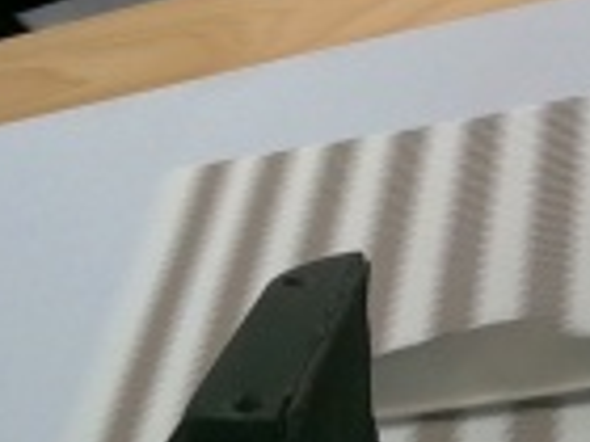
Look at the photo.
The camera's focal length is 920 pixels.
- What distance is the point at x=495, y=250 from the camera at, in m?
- 0.218 m.
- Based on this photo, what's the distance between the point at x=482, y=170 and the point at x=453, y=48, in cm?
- 5.3 cm.
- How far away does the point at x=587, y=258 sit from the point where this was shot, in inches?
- 8.0 in.
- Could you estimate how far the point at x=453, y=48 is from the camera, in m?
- 0.274 m.
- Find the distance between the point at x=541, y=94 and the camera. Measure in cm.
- 24.3 cm.
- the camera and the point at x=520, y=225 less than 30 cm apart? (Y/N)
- Y.
